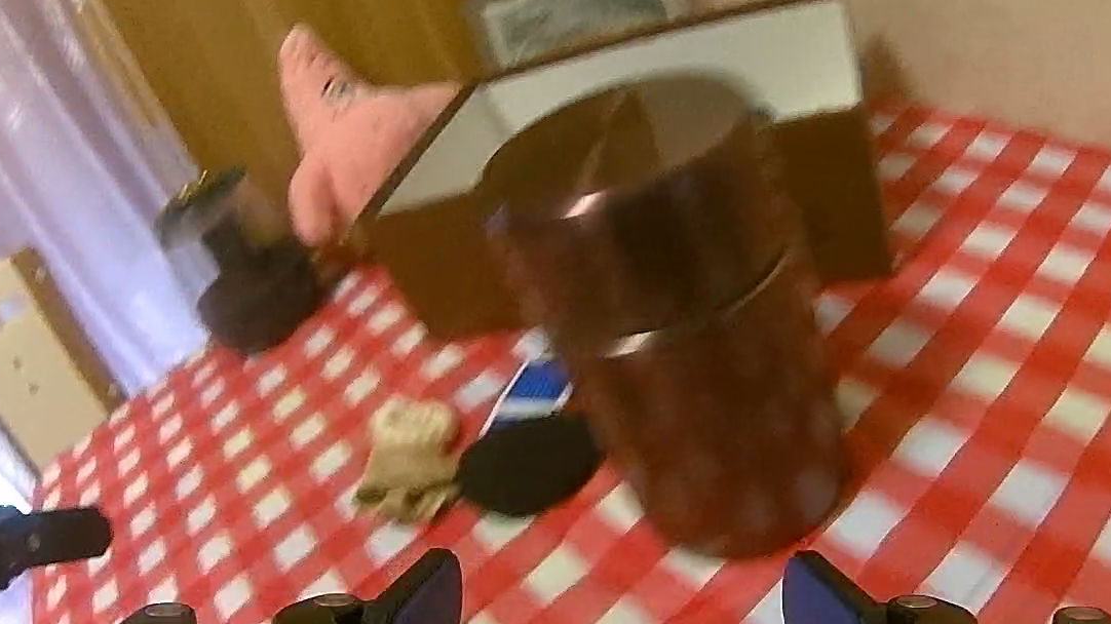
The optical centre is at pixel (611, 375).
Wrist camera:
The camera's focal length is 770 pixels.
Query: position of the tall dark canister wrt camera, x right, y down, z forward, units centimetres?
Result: 0.7, -4.7, 23.4
